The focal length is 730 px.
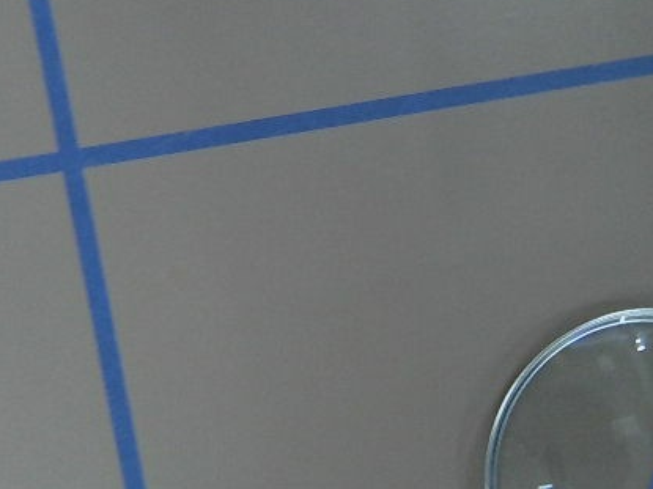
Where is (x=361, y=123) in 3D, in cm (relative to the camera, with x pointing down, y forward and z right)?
(-6.1, 37.3, 1.7)

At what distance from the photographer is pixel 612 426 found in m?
0.374

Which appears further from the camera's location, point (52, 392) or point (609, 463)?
point (609, 463)

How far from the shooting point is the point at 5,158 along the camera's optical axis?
346mm

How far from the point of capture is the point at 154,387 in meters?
0.350

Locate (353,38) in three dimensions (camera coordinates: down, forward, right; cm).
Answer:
(-10.3, 37.5, 1.3)

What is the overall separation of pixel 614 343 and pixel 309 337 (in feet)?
0.500

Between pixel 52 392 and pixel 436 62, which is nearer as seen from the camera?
pixel 52 392

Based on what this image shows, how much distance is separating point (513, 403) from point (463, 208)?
100 mm

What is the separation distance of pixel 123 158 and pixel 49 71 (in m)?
0.055

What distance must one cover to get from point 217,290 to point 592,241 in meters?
0.192

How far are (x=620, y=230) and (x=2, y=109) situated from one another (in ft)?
1.037

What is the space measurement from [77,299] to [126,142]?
0.266ft

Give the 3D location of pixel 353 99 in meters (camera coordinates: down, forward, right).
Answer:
(-0.072, 0.373, 0.013)

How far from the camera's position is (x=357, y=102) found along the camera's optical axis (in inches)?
14.71

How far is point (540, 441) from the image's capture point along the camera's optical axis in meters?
0.370

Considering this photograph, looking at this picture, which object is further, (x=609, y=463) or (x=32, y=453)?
(x=609, y=463)

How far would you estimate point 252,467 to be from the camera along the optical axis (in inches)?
13.95

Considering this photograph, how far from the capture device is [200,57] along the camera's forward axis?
0.363 m

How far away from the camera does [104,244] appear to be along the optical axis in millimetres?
351

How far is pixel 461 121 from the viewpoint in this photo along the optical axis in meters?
0.381
